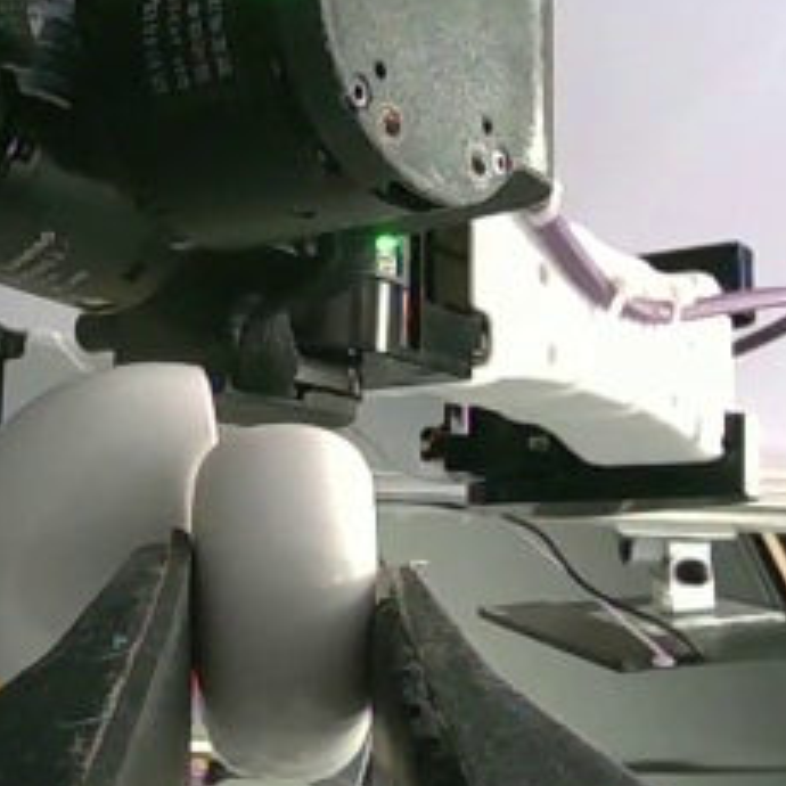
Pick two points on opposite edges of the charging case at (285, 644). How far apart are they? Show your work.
Real span ≈ 3.9 cm
Endpoints: (285, 425), (285, 780)
Span in pixels = 780 − 425 = 355 px
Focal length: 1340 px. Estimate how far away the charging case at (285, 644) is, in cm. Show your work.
Depth = focal length × real span ÷ span in pixels = 1340 × 3.9 ÷ 355 = 14.7 cm
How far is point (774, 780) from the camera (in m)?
3.151
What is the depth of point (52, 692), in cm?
10.2
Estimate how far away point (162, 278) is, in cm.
27.0
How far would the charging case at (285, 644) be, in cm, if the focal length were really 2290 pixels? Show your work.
Depth = focal length × real span ÷ span in pixels = 2290 × 3.9 ÷ 355 = 25.2 cm
